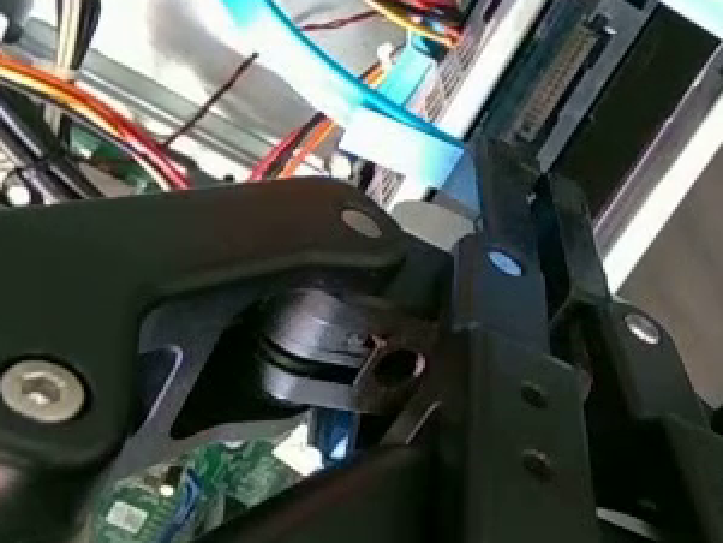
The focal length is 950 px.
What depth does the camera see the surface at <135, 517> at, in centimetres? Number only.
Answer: 37.2
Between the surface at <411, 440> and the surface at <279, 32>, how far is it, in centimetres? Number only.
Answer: 7.9
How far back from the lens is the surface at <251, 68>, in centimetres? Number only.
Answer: 31.9
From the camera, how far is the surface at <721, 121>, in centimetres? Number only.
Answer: 16.2
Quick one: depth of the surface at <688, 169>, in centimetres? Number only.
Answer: 16.6
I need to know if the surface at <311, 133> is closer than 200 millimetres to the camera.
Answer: Nope
